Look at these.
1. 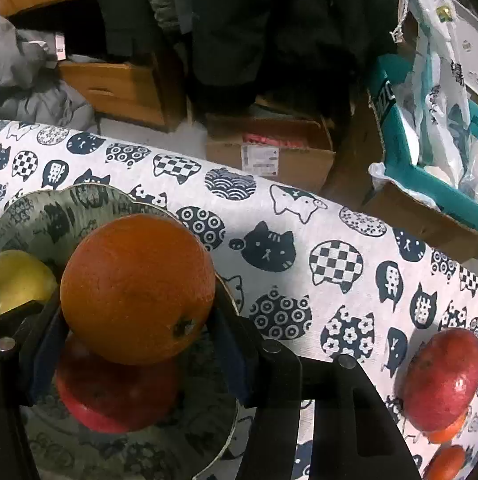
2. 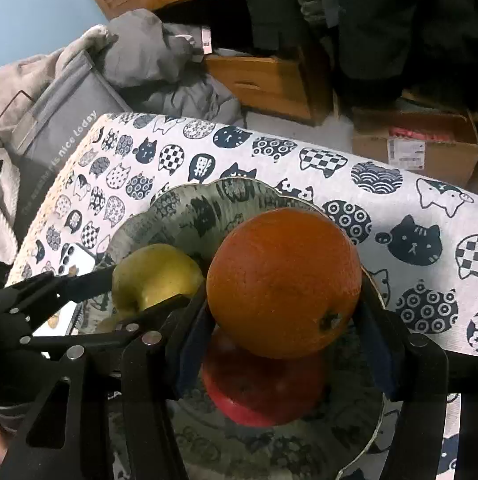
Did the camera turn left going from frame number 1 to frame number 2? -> yes
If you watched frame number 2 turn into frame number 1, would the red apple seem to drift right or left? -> left
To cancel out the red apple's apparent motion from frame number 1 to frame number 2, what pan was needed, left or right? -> right
